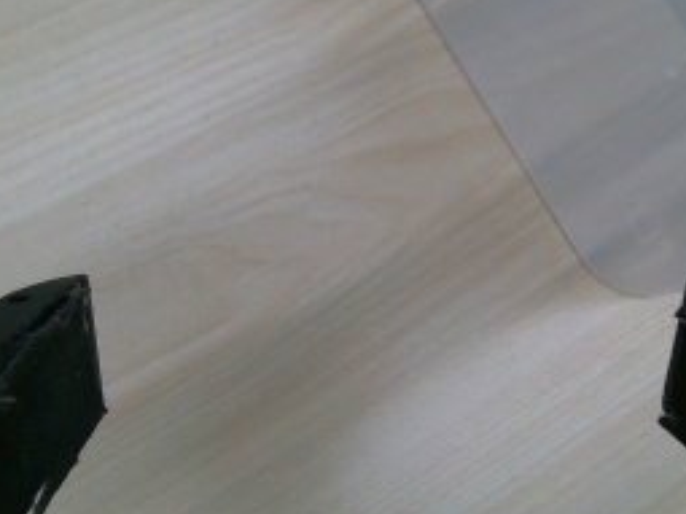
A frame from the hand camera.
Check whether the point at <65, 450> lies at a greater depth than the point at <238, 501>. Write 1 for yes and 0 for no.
0
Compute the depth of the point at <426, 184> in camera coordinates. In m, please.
0.207 m
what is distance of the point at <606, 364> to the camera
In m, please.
0.204 m
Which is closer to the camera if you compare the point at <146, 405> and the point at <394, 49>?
the point at <146, 405>
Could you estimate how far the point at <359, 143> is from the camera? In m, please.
0.205 m
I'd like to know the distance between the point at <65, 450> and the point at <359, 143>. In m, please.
0.148 m
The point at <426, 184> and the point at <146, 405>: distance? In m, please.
0.118 m
